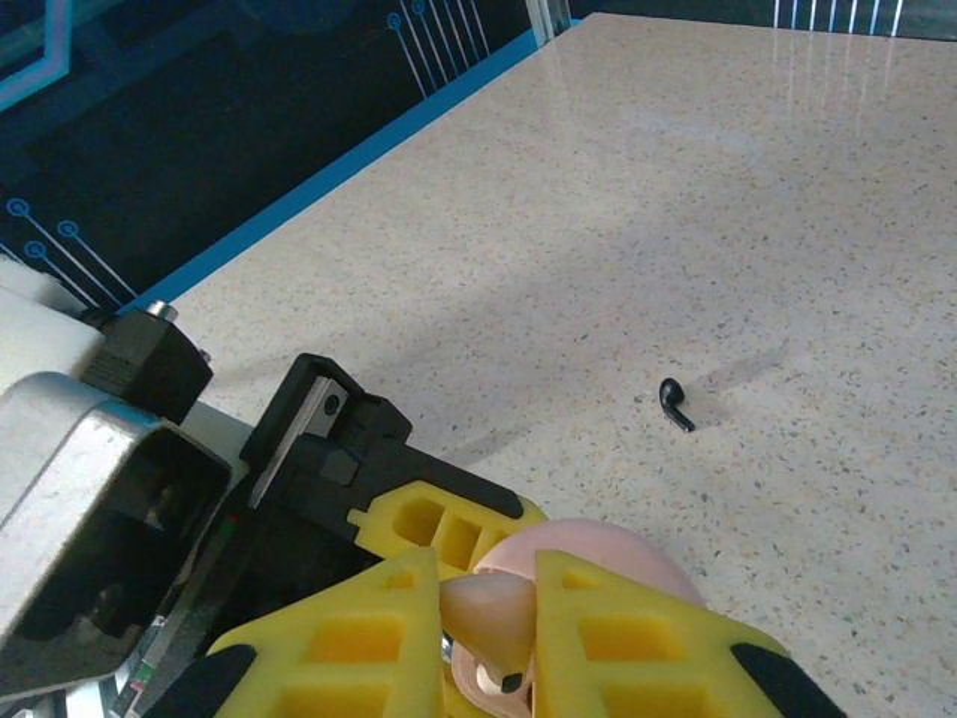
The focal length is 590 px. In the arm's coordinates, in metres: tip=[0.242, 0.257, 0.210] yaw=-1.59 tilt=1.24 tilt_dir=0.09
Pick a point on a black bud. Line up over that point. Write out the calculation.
Black bud: at (676, 401)
Where the gripper would land: (489, 582)
Error right in the image ~ 0.054 m
Error up in the image ~ 0.175 m
Image right, in the arm's axes = (cos(yaw), sin(yaw)) = (cos(-1.59), sin(-1.59)) = (-0.019, -1.000)
Image up, in the arm's axes = (-sin(yaw), cos(yaw)) = (1.000, -0.019)
Move = error right * image right + error up * image up = 0.054 * (-0.019, -1.000) + 0.175 * (1.000, -0.019) = (0.174, -0.057) m
New position = tip + move = (0.242, 0.257) + (0.174, -0.057) = (0.416, 0.200) m
Length of the move = sqrt(0.174**2 + (-0.057)**2) = 0.183 m
Lined up to begin with (within 0.02 m)? 0.183 >= 0.02, so no
